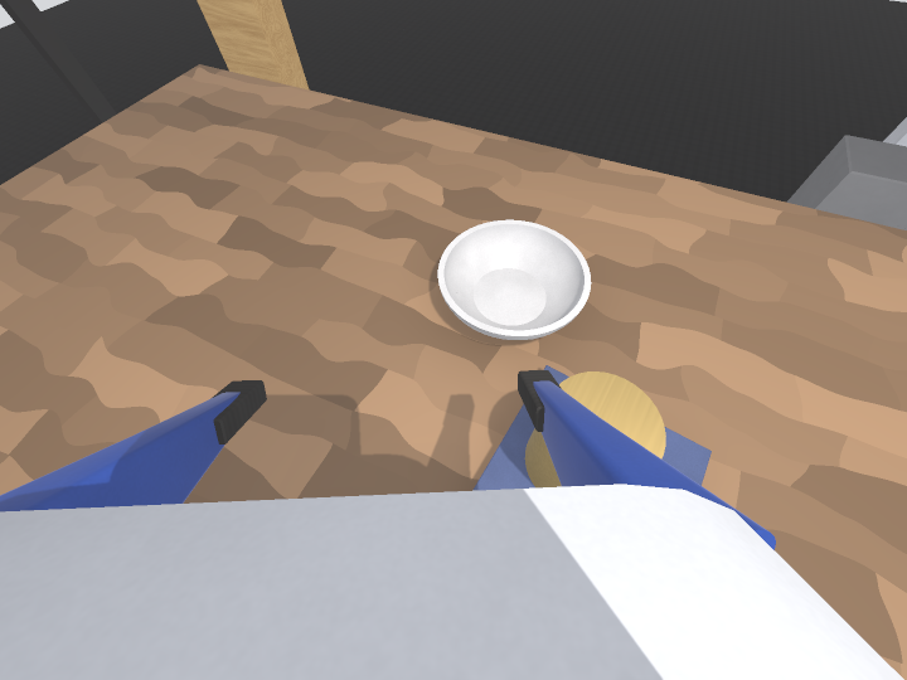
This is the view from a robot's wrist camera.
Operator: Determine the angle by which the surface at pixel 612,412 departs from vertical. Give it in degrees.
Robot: Approximately 90°.
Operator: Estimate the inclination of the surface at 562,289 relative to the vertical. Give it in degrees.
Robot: Approximately 48°.
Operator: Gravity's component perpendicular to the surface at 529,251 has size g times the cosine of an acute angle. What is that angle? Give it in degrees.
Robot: Approximately 45°.
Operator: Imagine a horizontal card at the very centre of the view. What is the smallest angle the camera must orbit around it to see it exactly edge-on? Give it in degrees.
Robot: Approximately 58°.
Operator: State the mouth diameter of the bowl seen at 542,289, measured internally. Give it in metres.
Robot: Approximately 0.09m.
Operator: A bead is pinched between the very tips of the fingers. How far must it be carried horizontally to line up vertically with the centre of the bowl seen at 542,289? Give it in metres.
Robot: Approximately 0.12m.
